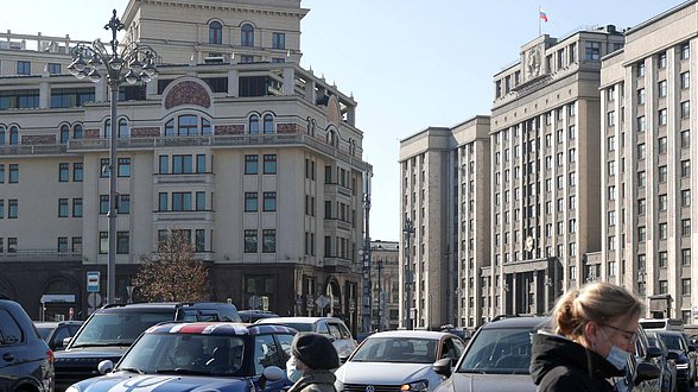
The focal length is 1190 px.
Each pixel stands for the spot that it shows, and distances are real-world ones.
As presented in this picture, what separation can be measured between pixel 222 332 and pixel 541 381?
31.8 ft

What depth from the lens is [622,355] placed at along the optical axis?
3971 millimetres

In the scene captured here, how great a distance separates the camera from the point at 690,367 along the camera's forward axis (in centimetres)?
3002

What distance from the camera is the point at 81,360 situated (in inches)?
803

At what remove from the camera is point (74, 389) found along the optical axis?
12.3 meters

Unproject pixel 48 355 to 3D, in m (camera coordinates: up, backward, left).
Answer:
(-2.00, -15.23, 3.72)

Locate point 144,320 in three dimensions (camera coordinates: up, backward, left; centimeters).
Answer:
(-220, -2140, 358)

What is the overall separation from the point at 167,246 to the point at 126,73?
135 ft

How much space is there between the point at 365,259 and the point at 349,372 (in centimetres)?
5469

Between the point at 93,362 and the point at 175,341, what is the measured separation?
298 inches

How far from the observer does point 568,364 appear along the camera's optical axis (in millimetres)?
3652

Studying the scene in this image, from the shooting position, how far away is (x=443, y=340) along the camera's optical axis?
16848 mm

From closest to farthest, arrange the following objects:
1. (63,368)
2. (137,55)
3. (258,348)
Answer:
1. (258,348)
2. (63,368)
3. (137,55)

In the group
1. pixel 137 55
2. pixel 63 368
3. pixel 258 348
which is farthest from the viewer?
pixel 137 55

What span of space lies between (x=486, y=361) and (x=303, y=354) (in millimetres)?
6096

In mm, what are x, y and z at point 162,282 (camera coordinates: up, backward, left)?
(-5388, -75505, 11519)

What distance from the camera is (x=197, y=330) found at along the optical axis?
13185 millimetres

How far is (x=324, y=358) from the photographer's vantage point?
20.2ft

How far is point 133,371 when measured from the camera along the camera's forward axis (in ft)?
42.1

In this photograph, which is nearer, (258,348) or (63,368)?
(258,348)

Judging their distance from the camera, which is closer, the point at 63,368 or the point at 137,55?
the point at 63,368

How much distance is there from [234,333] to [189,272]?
62.2 m
